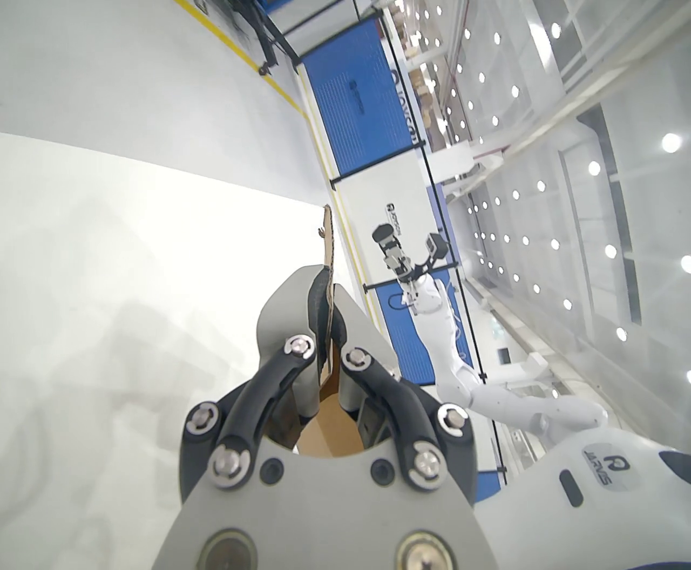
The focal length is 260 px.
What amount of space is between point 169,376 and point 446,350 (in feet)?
2.333

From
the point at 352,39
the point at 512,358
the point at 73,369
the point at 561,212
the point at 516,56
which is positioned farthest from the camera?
the point at 512,358

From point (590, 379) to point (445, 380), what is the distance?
576.2cm

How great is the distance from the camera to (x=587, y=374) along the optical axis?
14.446 ft

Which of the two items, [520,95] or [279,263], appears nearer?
[279,263]

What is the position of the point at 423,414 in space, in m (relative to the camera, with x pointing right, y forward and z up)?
(0.025, 0.069, -0.034)

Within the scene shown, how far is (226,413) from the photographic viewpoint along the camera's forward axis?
0.075 m

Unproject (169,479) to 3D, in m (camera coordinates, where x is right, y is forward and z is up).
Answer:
(-0.142, 0.217, -0.168)

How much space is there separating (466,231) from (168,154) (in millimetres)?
7312

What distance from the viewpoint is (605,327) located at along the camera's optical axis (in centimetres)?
408.2

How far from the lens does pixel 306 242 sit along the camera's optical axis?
2.084 feet

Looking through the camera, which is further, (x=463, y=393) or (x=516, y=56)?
(x=516, y=56)

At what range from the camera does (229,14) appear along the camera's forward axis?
1864 mm

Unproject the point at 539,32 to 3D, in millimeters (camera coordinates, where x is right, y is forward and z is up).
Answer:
(2849, 3098, 3516)

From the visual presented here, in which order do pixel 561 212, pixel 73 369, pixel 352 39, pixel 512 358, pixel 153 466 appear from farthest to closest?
pixel 512 358 > pixel 561 212 > pixel 352 39 > pixel 153 466 > pixel 73 369

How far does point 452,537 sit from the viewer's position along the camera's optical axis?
4.6cm

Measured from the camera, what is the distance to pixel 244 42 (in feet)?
6.492

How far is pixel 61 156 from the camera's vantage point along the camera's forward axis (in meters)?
0.191

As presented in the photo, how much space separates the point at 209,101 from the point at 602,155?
4.920 metres

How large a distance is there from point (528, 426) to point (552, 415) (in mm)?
72

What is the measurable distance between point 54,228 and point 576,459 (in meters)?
0.739

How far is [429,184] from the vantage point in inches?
116.16
